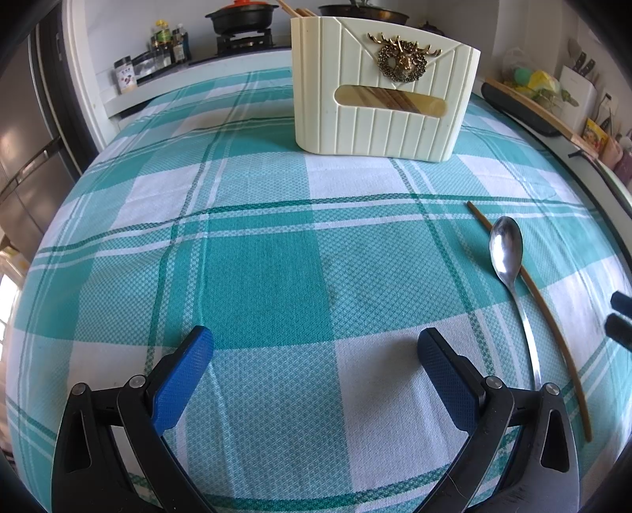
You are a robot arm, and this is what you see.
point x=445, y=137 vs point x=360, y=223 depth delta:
1.0 in
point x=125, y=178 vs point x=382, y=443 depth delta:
4.8 in
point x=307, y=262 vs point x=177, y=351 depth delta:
2.1 in
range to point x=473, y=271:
5.3 in
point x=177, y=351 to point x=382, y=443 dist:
3.8 in
